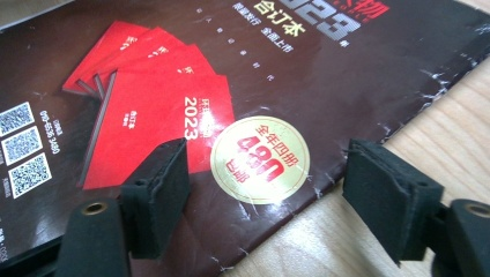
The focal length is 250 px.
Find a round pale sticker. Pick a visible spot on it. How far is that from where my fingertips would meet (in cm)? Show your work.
Where the fingertips would meet: pixel (264, 153), depth ~ 11.2 cm
Round pale sticker: pixel (260, 159), depth ~ 11.0 cm
Ahead = object depth - fingertip depth = 11.0 - 11.2 = -0.2 cm
Right of the fingertips ~ -0.2 cm
Down from the fingertips ~ 0.3 cm
Straight-line distance = sqrt(ahead**2 + right**2 + down**2) = sqrt((-0.2)**2 + (-0.2)**2 + 0.3**2) = 0.4 cm
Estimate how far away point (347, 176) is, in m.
0.091
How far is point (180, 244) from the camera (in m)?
0.092
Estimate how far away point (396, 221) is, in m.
0.065
